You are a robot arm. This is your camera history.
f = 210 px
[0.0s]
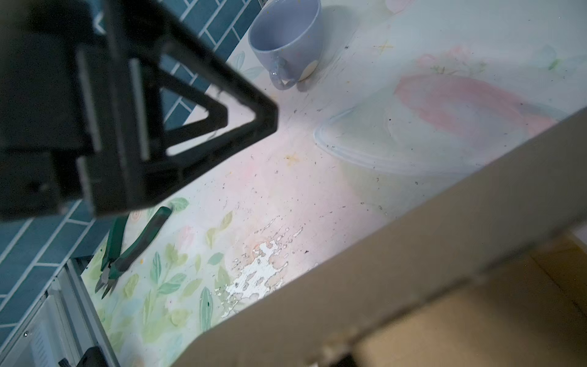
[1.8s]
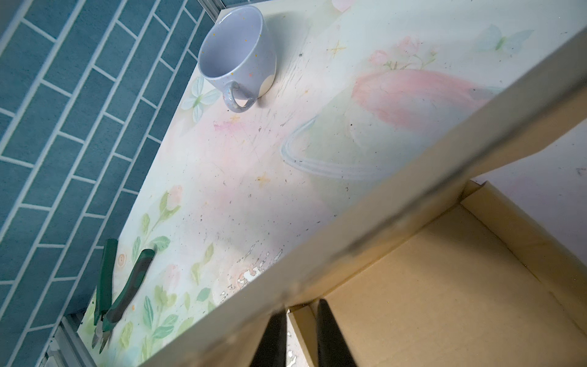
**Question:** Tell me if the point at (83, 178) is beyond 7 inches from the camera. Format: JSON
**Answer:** {"value": true}

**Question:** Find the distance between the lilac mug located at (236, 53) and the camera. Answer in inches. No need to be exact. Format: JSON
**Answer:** {"value_in": 14}

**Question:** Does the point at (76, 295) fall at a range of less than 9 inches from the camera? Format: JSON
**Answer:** {"value": false}

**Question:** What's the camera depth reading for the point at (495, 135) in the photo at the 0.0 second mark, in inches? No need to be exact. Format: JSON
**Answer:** {"value_in": 9}

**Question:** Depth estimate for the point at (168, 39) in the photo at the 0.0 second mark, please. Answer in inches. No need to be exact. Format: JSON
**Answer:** {"value_in": 3}

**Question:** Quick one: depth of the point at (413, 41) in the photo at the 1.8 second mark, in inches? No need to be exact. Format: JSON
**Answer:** {"value_in": 11}

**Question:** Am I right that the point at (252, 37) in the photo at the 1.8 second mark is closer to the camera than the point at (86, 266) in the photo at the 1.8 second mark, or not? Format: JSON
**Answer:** {"value": true}

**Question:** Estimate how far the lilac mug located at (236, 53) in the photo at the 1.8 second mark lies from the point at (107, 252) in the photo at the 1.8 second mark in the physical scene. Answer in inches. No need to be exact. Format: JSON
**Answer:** {"value_in": 17}

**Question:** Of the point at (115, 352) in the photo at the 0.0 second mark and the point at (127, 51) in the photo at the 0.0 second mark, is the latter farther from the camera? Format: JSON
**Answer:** {"value": false}

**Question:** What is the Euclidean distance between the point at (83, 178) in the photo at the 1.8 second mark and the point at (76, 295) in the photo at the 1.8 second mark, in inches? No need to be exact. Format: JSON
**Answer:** {"value_in": 9}

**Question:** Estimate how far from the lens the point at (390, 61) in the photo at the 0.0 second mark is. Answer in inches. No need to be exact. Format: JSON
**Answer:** {"value_in": 12}

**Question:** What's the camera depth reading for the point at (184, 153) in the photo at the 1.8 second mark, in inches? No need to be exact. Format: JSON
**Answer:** {"value_in": 16}

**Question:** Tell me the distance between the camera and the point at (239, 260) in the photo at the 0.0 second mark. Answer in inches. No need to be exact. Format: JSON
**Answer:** {"value_in": 11}

